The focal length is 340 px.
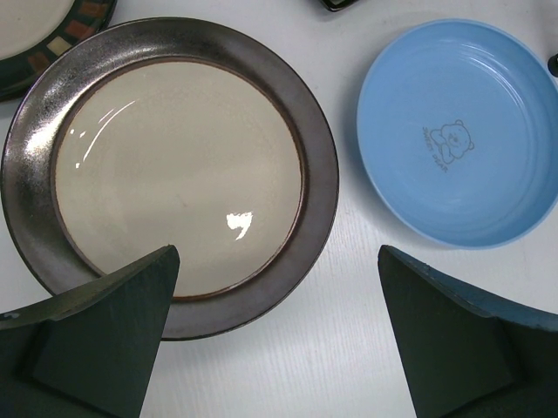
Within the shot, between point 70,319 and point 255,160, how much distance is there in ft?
0.66

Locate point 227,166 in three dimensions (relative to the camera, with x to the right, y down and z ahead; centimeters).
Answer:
(-4.1, -3.6, 25.9)

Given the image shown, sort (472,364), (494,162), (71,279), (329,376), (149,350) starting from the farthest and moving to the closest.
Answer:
(494,162), (329,376), (71,279), (149,350), (472,364)

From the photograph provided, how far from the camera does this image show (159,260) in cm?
12.8

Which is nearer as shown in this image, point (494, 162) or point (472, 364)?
point (472, 364)

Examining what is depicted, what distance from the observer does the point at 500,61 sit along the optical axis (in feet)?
1.02

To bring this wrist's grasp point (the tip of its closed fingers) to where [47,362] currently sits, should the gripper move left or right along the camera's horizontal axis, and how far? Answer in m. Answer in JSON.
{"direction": "left", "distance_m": 0.045}

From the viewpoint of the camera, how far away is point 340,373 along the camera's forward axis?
0.28 meters

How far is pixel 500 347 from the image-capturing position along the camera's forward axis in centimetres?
6.7

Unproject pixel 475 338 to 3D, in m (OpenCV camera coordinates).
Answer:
(0.043, 0.028, 0.075)

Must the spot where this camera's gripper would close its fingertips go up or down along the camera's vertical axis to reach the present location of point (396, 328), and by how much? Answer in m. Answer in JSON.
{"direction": "down", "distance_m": 0.026}

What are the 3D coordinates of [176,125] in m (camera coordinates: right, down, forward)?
(-0.078, -0.066, 0.255)

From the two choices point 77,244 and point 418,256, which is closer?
point 77,244

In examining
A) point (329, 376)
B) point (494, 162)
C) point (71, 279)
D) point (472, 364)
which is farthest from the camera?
point (494, 162)

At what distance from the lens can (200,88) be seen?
25.6 centimetres

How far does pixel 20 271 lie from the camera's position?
24.9cm

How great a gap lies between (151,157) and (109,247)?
71 millimetres

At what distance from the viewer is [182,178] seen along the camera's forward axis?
9.99 inches

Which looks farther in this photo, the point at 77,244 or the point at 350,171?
the point at 350,171

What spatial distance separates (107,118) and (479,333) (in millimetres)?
257

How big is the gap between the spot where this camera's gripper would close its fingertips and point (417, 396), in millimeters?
74

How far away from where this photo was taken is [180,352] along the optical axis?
26.4 cm

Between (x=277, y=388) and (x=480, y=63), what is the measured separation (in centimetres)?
34.0

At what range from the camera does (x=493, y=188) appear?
31.0 centimetres

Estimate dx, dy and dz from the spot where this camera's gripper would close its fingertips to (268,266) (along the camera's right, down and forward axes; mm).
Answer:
(-7, 21, 100)

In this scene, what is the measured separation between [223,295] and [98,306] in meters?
0.16

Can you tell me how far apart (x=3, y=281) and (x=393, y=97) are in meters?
0.34
